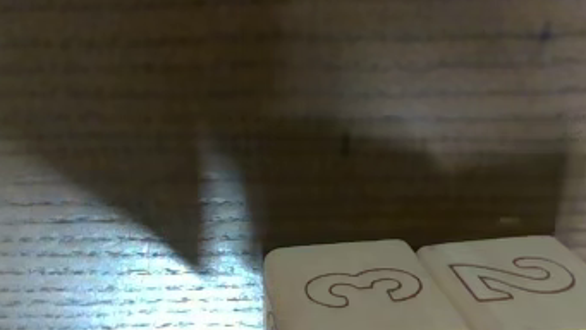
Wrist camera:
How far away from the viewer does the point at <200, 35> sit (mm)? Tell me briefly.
The point at <200, 35> sits 93 millimetres from the camera.
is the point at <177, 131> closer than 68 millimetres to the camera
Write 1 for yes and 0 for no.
0
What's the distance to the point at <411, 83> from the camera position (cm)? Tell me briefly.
The range from the camera to the point at <411, 83> is 10 centimetres.
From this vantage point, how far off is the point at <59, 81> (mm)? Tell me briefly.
The point at <59, 81> is at a depth of 92 millimetres.
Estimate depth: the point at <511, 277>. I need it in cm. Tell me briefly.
Seen from the camera, the point at <511, 277> lies at a depth of 10 centimetres.
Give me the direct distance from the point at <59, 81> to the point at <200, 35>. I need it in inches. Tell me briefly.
Measured in 3D, the distance from the point at <59, 81> to the point at <200, 35> is 1 inch.
